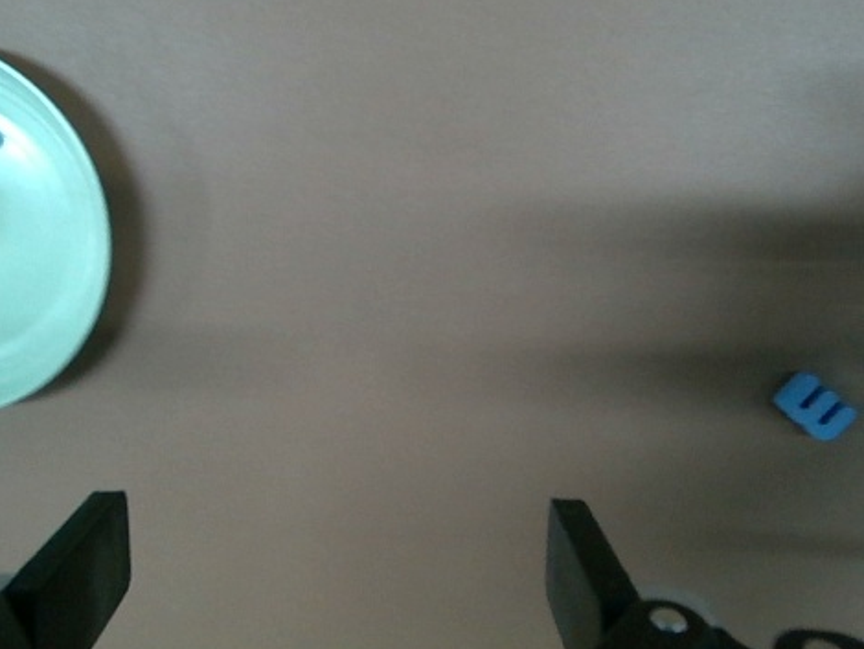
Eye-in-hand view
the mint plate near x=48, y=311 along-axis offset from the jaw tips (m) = 0.23
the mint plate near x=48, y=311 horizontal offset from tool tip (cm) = left by 17
